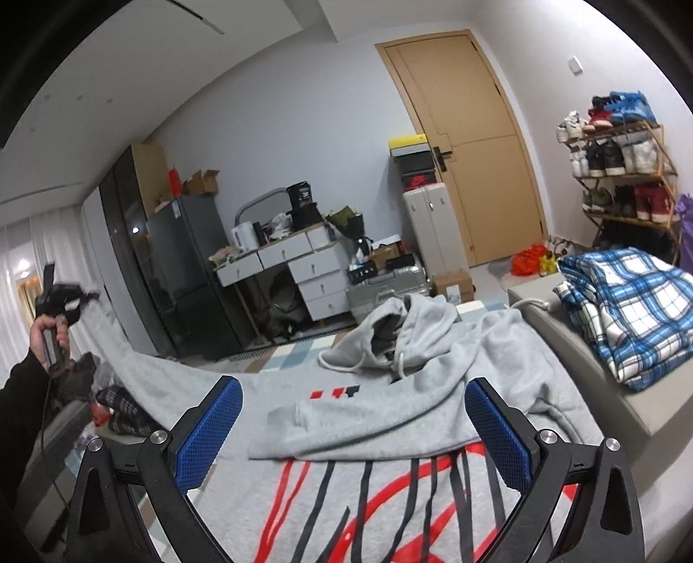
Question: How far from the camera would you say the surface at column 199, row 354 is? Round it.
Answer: It's 2.1 m away.

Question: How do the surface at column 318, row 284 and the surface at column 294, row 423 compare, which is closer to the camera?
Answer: The surface at column 294, row 423 sits closer.

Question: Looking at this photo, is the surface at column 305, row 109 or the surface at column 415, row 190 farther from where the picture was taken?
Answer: The surface at column 305, row 109 is further.

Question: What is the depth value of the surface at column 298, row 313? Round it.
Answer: Estimated at 1.9 m.

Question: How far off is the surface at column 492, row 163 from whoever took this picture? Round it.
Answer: Looks like 1.6 m.

